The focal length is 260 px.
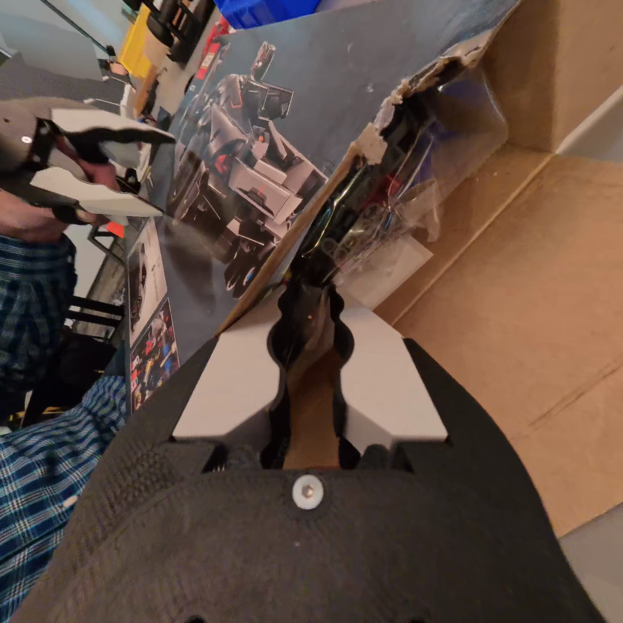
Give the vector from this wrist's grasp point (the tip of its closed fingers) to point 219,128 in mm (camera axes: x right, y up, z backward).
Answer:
(-74, 132, -56)

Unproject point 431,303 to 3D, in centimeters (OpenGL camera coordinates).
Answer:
(6.1, 0.4, -13.3)

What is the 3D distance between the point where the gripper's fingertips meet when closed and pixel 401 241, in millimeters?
57

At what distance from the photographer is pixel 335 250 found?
0.404 feet

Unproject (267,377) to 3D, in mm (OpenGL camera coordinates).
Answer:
(-13, -20, -78)

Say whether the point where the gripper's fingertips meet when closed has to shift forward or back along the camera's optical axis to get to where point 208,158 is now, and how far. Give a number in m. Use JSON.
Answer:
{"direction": "forward", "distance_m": 0.055}

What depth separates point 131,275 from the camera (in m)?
0.261

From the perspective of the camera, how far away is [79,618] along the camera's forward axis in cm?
3.6

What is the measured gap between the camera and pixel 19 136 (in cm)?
23.0

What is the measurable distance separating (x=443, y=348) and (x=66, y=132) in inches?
14.31

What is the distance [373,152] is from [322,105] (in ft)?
0.184

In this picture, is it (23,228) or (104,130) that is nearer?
(104,130)

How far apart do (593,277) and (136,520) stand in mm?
153

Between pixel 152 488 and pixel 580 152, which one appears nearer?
pixel 152 488

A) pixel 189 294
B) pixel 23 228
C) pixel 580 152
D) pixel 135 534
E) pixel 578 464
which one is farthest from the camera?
pixel 23 228

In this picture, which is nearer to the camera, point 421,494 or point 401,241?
point 421,494

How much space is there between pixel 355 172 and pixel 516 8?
0.068 meters

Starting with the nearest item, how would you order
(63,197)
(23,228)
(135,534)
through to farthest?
1. (135,534)
2. (63,197)
3. (23,228)

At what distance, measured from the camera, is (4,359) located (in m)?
0.345

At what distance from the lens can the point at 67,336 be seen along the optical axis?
1.074m

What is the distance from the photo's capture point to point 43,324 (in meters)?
0.363

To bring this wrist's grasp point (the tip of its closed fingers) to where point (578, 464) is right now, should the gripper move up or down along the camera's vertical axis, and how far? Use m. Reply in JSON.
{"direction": "down", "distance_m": 0.066}

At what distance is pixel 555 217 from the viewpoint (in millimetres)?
109

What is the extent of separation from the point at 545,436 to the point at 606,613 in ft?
0.153

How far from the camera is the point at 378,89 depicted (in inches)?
4.13

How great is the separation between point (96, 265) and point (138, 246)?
17.316ft

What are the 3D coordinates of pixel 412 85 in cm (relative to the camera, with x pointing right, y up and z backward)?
(3.3, 7.5, -8.7)
